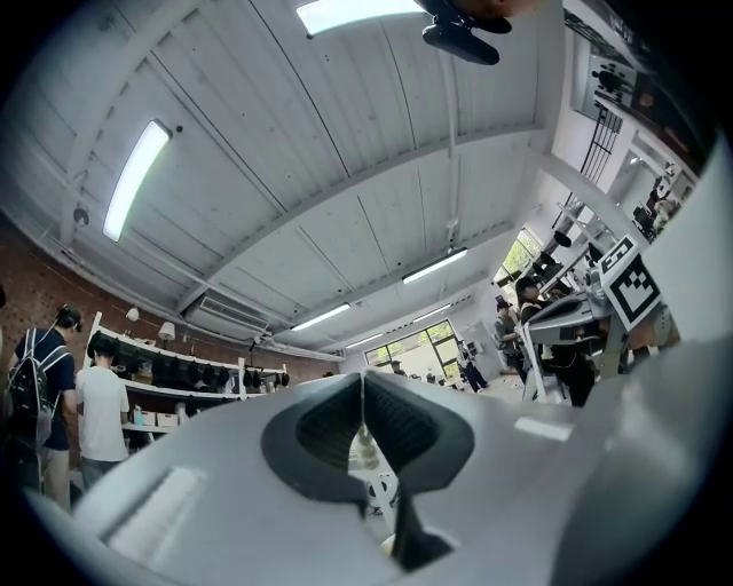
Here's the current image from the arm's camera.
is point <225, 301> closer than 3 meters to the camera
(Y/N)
Y
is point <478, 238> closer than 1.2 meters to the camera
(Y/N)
N
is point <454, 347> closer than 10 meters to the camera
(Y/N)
Y
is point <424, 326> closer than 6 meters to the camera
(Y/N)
Y
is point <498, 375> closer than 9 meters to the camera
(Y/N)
Y
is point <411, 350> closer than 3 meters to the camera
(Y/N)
N
